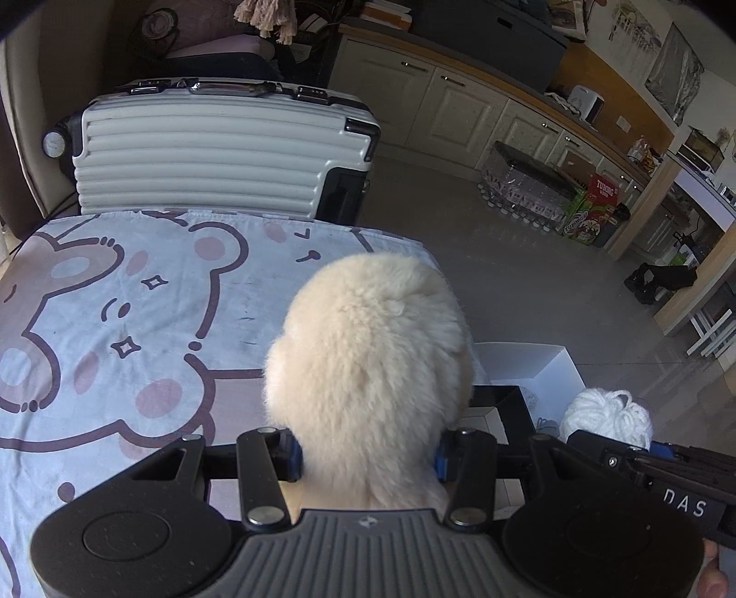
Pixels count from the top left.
**Question:** depth from camera for point [538, 167]
**Answer:** 1.158 meters

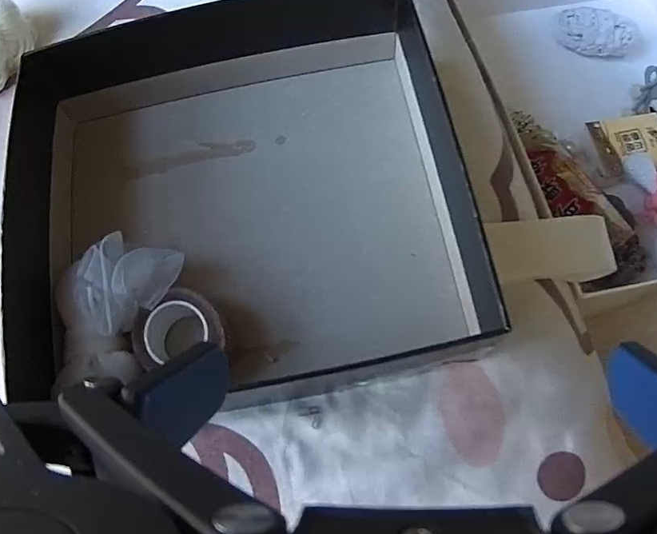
**Question:** depth from camera for point [488, 189]
**Answer:** 0.273 meters

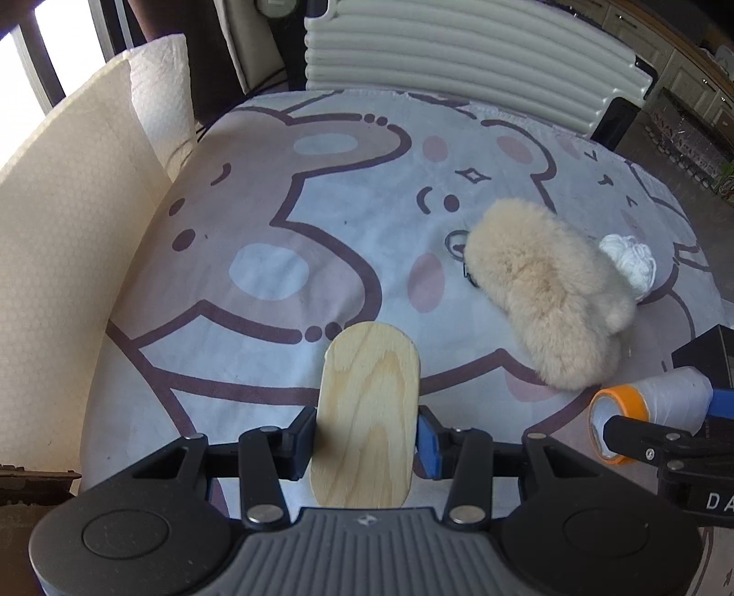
**Question:** depth from camera for point [425, 206]
**Answer:** 0.269 meters

